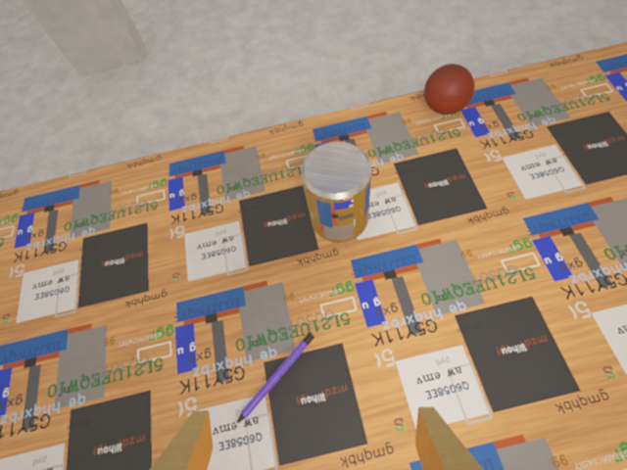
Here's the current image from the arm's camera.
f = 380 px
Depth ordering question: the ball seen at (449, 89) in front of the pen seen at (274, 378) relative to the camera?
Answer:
no
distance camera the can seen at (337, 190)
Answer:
Roughly 38 cm from the viewpoint.
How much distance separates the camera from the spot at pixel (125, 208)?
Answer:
It's roughly 53 cm from the lens.
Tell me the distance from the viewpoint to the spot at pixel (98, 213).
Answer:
Roughly 54 cm.
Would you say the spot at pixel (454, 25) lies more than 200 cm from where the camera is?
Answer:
no
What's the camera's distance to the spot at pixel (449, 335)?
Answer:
I'd say 42 cm.
